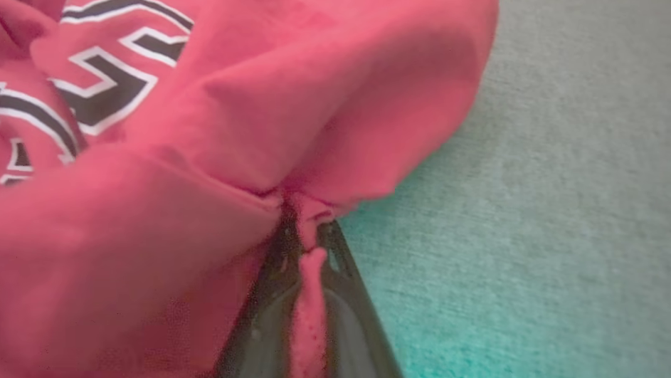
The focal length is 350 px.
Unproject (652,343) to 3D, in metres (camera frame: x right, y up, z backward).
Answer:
(0.088, -0.043, -0.099)

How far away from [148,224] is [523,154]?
0.391 ft

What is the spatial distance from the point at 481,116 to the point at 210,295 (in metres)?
0.111

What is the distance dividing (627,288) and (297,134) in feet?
0.347

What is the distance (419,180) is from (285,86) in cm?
5.8

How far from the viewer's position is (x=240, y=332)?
6.5cm

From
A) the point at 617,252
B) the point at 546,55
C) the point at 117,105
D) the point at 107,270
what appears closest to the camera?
the point at 107,270

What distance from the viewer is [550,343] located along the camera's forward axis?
3.79 inches

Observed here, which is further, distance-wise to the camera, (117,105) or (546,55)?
(546,55)

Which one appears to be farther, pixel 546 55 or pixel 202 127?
pixel 546 55

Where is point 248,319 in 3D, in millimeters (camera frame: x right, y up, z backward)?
(-17, -26, -68)

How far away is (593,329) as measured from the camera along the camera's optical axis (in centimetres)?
9.9

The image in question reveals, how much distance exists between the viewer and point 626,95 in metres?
0.148

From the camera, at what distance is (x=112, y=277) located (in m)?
0.058

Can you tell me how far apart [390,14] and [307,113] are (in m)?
0.035

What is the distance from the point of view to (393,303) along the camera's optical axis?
0.317 ft

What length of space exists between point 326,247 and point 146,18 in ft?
0.288

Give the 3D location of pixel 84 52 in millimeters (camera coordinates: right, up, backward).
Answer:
(-71, 39, -93)

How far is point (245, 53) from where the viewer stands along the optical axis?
98 millimetres

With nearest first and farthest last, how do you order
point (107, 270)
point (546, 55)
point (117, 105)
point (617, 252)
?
point (107, 270)
point (117, 105)
point (617, 252)
point (546, 55)

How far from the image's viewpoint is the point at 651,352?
0.098 meters

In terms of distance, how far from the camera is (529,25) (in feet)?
0.549

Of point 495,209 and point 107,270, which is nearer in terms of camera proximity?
point 107,270
